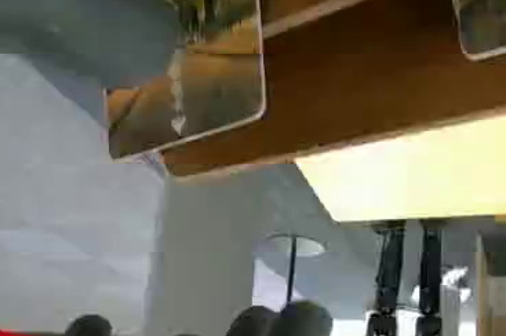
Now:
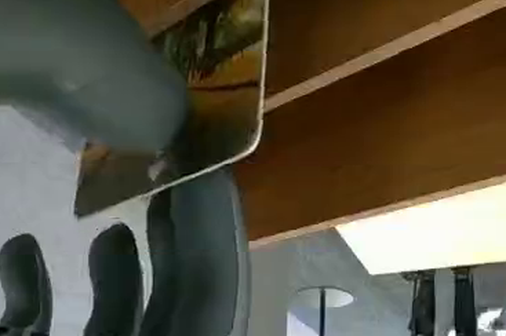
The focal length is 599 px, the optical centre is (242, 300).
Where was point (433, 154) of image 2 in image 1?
[370, 102]
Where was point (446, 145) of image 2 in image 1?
[381, 94]
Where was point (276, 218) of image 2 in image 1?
[231, 152]
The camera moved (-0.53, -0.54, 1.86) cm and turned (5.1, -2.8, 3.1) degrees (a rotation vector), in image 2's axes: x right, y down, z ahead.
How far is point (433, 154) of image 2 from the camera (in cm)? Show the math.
Match in image 1: (370, 102)
Lens distortion: small
Without the rotation = (370, 102) rotated by (-5.1, 2.8, -3.1) degrees = (388, 150)
Shift in x = 388 - 433 = -45 px
Pixels from centre = 388 - 242 = 146 px
Depth = (focal length * move right - pixels from centre * move ahead) / shift = (599 * (-0.53) - 146 * 1.86) / (-45) = (-317.47 - 271.56) / (-45) = -589.03 / (-45) = 13.1 cm
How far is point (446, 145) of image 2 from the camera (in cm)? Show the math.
Match in image 1: (381, 94)
Lens distortion: small
Without the rotation = (381, 94) rotated by (-5.1, 2.8, -3.1) degrees = (398, 142)
Shift in x = 398 - 446 = -48 px
Pixels from centre = 398 - 242 = 156 px
Depth = (focal length * move right - pixels from centre * move ahead) / shift = (599 * (-0.53) - 156 * 1.86) / (-48) = (-317.47 - 290.16) / (-48) = -607.63 / (-48) = 12.7 cm
